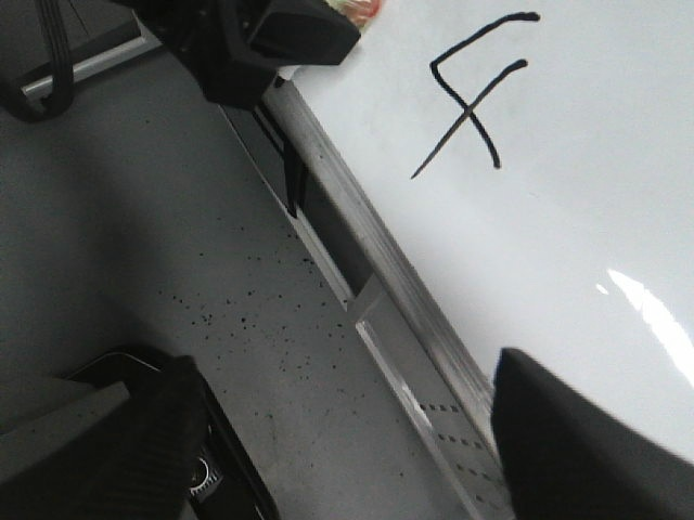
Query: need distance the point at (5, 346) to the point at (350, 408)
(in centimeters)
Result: Straight line: 69.6 centimeters.
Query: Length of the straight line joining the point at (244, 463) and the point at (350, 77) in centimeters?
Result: Roughly 95.0 centimeters.
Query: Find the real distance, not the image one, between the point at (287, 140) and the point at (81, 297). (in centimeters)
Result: Estimated: 95.7 centimeters.
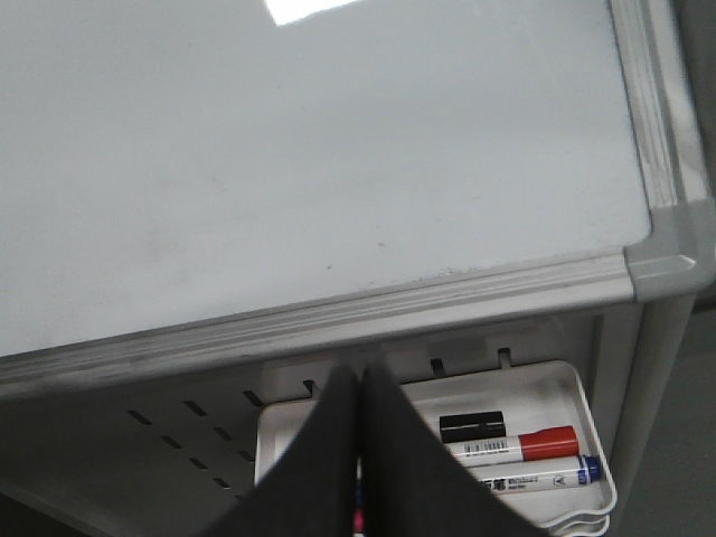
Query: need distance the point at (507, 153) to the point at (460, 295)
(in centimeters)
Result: Straight line: 5.6 centimeters.
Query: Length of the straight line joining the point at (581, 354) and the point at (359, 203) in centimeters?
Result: Roughly 19.3 centimeters.
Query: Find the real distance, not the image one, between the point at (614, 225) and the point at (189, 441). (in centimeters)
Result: Estimated: 33.3 centimeters.
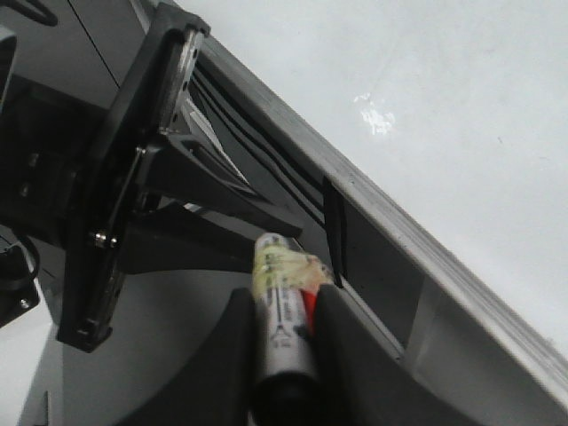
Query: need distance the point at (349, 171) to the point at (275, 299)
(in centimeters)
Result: Straight line: 20.6 centimeters.
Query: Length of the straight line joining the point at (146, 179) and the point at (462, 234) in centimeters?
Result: Roughly 18.0 centimeters.
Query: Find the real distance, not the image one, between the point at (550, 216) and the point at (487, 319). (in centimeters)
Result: Estimated: 6.4 centimeters.
